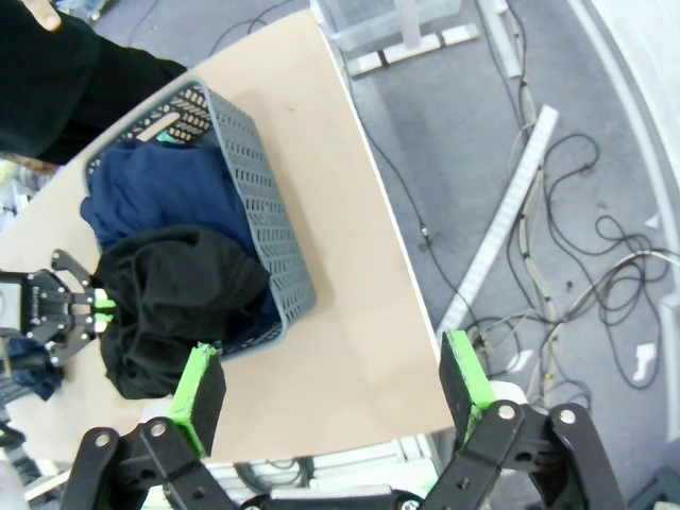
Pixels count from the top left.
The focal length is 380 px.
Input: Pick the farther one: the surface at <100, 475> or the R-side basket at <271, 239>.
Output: Looks like the R-side basket at <271, 239>.
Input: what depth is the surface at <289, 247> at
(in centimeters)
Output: Depth: 45.0 cm.
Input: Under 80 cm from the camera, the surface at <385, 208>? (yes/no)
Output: Yes.
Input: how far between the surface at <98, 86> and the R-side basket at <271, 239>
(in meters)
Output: Straight line: 0.598 m.
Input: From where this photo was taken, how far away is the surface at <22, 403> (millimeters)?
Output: I'd estimate 732 mm.
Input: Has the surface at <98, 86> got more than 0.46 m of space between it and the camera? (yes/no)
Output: Yes.
